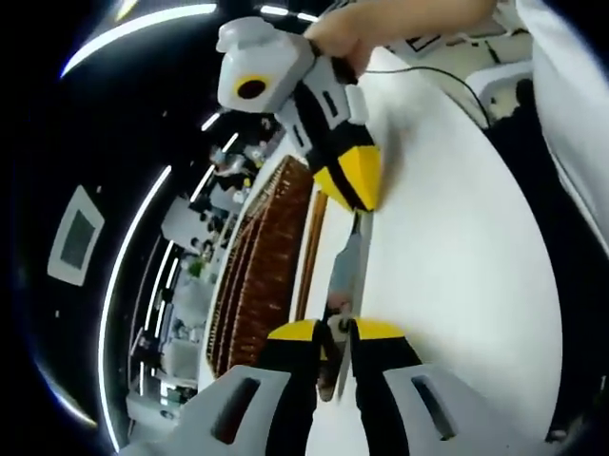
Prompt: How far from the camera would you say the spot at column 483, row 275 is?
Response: The spot at column 483, row 275 appears at a camera distance of 2.8in.

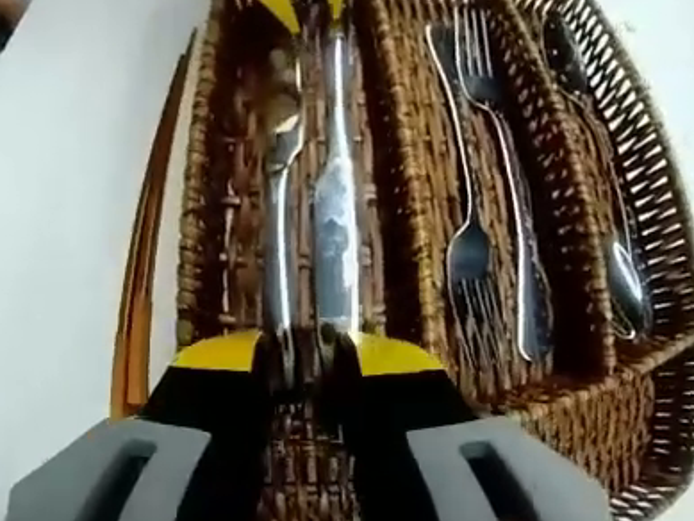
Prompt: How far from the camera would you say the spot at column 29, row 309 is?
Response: The spot at column 29, row 309 appears at a camera distance of 5.8in.

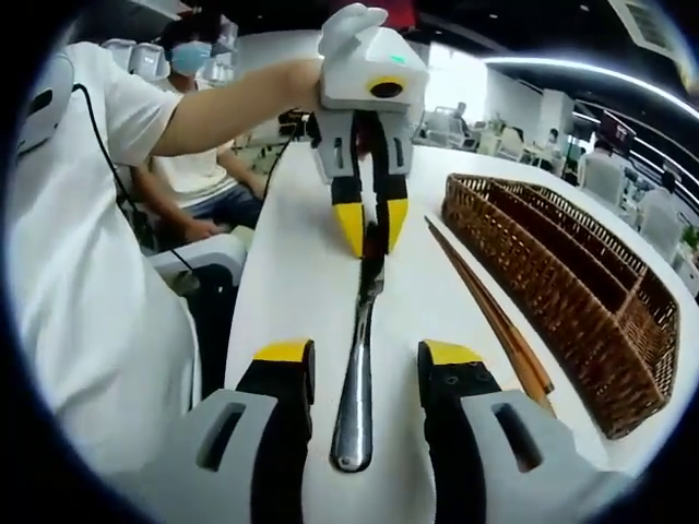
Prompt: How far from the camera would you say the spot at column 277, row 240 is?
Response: The spot at column 277, row 240 appears at a camera distance of 8.5in.

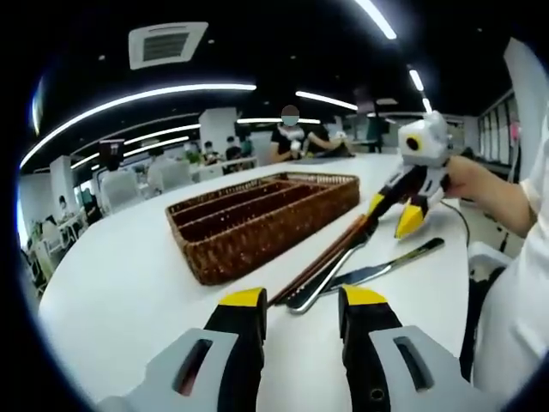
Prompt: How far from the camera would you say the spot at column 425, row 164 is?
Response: The spot at column 425, row 164 appears at a camera distance of 8.5in.

